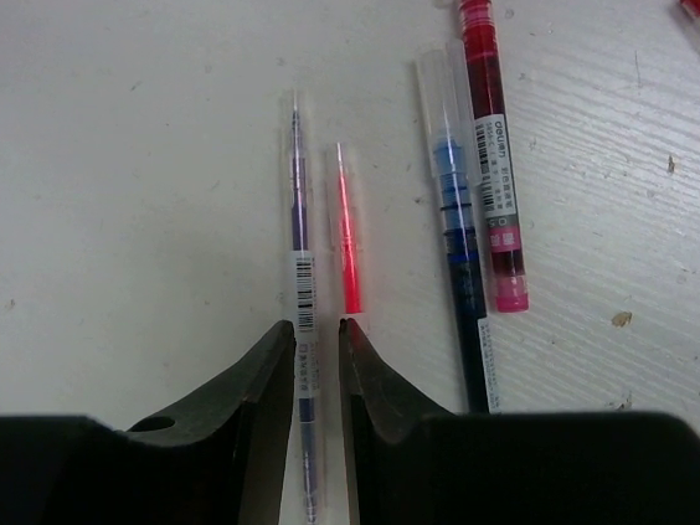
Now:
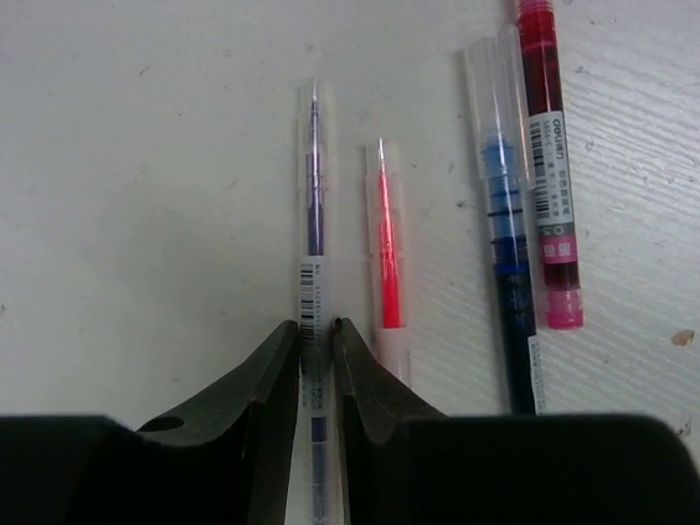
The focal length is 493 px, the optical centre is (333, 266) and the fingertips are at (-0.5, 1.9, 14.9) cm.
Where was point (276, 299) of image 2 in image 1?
[260, 291]
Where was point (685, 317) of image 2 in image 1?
[623, 299]
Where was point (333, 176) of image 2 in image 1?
[313, 178]
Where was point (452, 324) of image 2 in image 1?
[411, 309]
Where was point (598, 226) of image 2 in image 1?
[542, 218]
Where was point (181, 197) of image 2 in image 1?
[173, 200]
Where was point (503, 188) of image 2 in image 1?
[452, 184]
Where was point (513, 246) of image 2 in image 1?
[462, 237]
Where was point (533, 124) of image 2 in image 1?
[478, 126]
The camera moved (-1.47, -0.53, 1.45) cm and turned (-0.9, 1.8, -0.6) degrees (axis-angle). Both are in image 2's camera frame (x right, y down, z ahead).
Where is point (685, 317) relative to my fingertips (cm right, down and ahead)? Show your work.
Same point in image 1: (623, 299)
Lens distortion: small
With the camera's turn undone = (623, 299) rotated by (0.9, -1.8, 0.6) degrees = (602, 294)
Parallax in x = 602 - 685 = -83 px
Pixels from centre = 602 - 333 = 269 px
Depth = (focal length * move right - pixels from centre * move ahead) / parallax = (493 * (-1.47) - 269 * 1.45) / (-83) = (-724.71 - 390.05) / (-83) = -1114.76 / (-83) = 13.4 cm
Right of the camera ~ 9.7 cm
Down from the camera ~ 1.4 cm
From the fingertips = (right, down, depth) - fingertips = (9.7, 1.4, 13.4) - (-0.5, 1.9, 14.9) = (10.2, -0.5, -1.5) cm
Between the fingers? no
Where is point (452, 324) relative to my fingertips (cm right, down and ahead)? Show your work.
Same point in image 1: (411, 309)
Lens distortion: small
With the camera's turn undone = (411, 309) rotated by (0.9, -1.8, 0.6) degrees = (395, 302)
Parallax in x = 395 - 452 = -57 px
Pixels from centre = 395 - 333 = 62 px
Depth = (focal length * move right - pixels from centre * move ahead) / parallax = (493 * (-1.47) - 62 * 1.45) / (-57) = (-724.71 - 89.9) / (-57) = -814.61 / (-57) = 14.3 cm
Right of the camera = (x - centre x) * depth / focal length = (452 - 333) * 14.3 / 493 = 3.5 cm
Down from the camera = (y - centre y) * depth / focal length = (324 - 266) * 14.3 / 493 = 1.7 cm
From the fingertips = (right, down, depth) - fingertips = (3.5, 1.7, 14.3) - (-0.5, 1.9, 14.9) = (4.0, -0.2, -0.6) cm
Between the fingers? maybe
